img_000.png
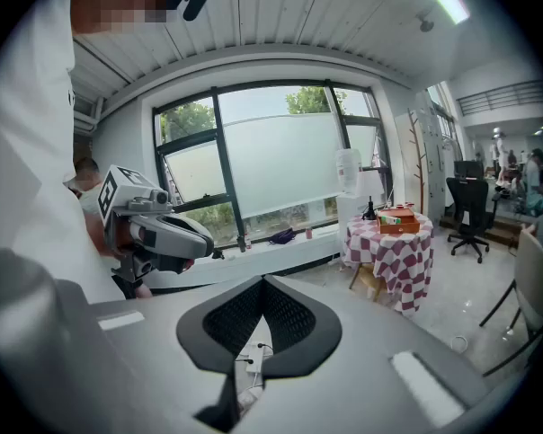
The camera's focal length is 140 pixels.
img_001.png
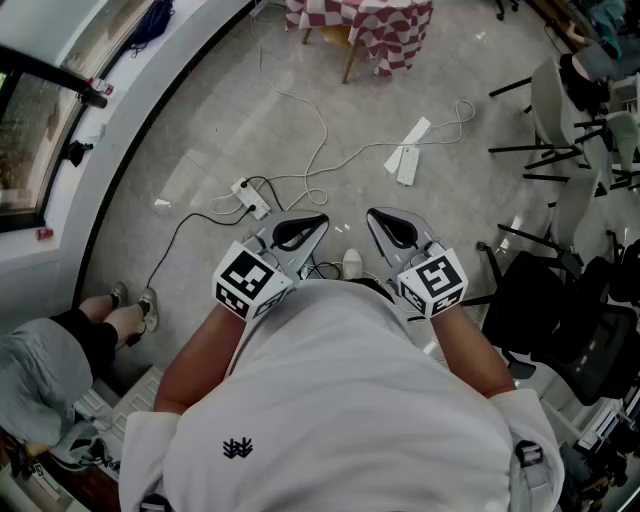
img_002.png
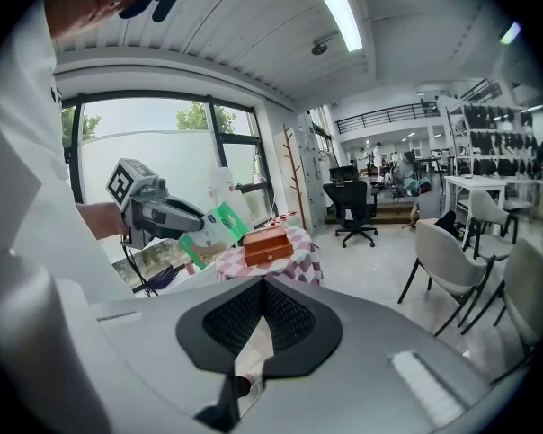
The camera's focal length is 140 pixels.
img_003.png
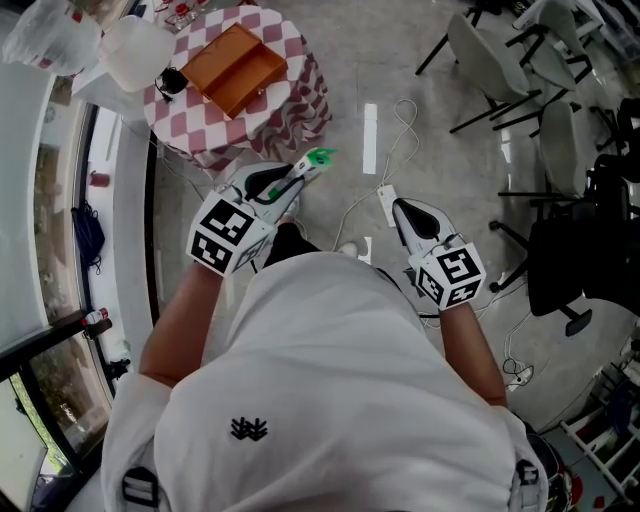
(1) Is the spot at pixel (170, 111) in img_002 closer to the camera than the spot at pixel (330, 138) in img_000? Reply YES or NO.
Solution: YES
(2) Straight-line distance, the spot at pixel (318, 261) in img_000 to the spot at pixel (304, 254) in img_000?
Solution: about 0.23 m
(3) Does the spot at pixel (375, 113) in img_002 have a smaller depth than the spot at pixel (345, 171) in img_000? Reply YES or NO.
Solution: NO
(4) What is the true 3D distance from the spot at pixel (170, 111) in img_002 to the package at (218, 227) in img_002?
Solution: about 2.00 m
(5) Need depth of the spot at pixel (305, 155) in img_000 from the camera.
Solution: about 1.70 m
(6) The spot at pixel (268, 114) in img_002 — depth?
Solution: about 2.07 m
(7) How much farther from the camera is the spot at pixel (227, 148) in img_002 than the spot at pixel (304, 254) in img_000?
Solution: 0.28 m
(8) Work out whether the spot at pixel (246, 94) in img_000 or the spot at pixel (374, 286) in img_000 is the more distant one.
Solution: the spot at pixel (246, 94) in img_000
